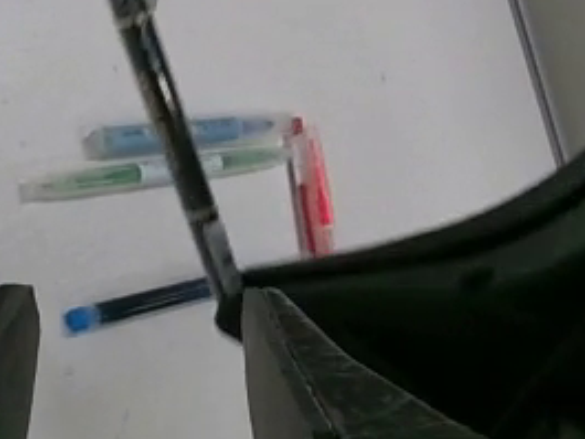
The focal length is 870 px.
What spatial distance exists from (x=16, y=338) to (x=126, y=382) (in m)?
0.229

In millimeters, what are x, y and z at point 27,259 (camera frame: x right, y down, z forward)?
(-101, 15, 320)

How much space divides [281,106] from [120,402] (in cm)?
17.6

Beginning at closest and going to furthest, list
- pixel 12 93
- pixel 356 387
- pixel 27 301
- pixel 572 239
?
pixel 356 387, pixel 27 301, pixel 572 239, pixel 12 93

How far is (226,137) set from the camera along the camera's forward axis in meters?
0.401

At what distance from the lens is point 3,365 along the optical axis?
11.6 centimetres

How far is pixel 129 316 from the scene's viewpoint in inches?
13.66

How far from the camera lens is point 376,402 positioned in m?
0.094

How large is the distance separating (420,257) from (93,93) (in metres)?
0.179

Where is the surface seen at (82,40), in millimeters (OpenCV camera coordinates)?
(-88, -75, 354)

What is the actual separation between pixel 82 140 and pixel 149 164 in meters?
0.031

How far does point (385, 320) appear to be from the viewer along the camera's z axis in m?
0.230

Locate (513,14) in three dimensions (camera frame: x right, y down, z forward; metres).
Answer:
(0.158, -0.149, 0.651)

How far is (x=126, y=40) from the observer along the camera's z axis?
0.704ft

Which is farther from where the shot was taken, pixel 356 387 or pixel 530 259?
pixel 530 259

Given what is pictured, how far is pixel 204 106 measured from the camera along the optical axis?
1.317 feet

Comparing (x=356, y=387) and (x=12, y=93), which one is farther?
(x=12, y=93)

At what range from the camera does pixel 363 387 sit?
98 millimetres

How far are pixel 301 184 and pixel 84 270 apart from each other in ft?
0.459

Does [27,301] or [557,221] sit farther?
[557,221]

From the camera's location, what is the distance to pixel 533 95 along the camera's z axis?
650 millimetres

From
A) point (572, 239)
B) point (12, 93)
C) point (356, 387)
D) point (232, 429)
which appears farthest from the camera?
point (232, 429)
